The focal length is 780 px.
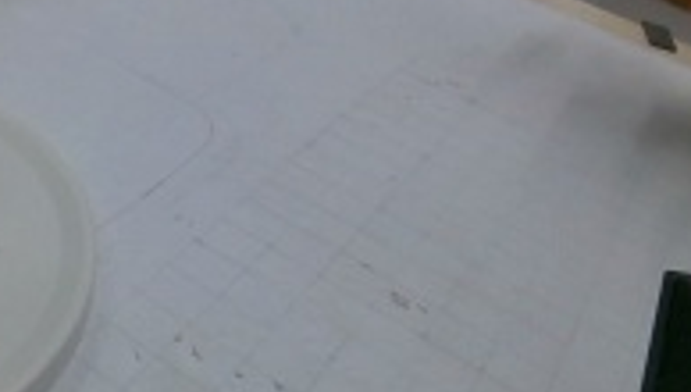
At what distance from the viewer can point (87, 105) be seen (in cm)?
35.7

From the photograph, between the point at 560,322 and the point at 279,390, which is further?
the point at 560,322

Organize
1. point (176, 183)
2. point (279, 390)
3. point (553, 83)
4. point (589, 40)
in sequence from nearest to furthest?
point (279, 390) < point (176, 183) < point (553, 83) < point (589, 40)

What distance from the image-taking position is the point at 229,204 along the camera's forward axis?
0.333 meters

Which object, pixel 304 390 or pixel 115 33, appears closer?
pixel 304 390

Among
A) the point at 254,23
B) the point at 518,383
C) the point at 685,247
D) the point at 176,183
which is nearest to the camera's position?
the point at 518,383

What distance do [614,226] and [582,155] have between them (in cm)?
6.1

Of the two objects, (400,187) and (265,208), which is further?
(400,187)

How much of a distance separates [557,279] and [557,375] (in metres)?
0.061

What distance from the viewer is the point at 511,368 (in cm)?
30.8

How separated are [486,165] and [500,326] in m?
0.119

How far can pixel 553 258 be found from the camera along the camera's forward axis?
1.231 ft

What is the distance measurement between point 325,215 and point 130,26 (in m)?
0.173

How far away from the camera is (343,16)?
519 millimetres

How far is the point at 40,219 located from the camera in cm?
27.4

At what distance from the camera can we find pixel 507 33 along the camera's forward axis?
570mm

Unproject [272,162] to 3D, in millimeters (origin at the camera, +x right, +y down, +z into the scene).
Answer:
(-35, -16, 367)

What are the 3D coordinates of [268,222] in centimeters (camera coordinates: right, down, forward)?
(-3.3, 1.1, 33.1)

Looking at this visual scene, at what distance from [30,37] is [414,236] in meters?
0.223

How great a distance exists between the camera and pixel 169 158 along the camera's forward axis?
34.5 cm

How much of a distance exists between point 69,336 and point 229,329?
61 mm

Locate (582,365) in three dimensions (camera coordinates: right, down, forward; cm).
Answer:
(9.1, 6.7, 32.3)

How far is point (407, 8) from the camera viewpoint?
1.830 ft
